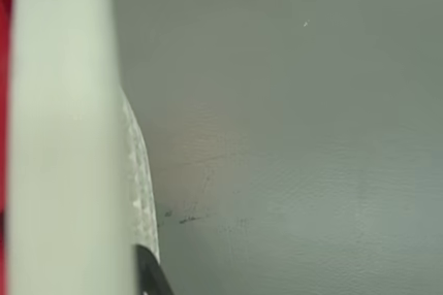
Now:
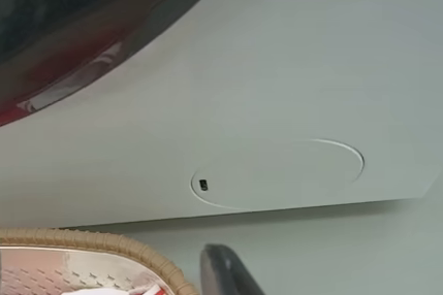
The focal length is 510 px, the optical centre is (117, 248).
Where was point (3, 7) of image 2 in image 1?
out of view
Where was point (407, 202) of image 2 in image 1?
out of view
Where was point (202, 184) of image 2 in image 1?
out of view
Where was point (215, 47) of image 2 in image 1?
out of view
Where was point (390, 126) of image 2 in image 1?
out of view
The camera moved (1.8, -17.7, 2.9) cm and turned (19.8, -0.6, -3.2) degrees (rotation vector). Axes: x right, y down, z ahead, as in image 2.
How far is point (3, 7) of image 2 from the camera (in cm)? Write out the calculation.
Same point in image 1: out of view, so can't triangulate
Depth ≈ 19.0 cm
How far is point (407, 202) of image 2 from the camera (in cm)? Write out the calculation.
Same point in image 1: out of view, so can't triangulate
Depth ≈ 40.0 cm
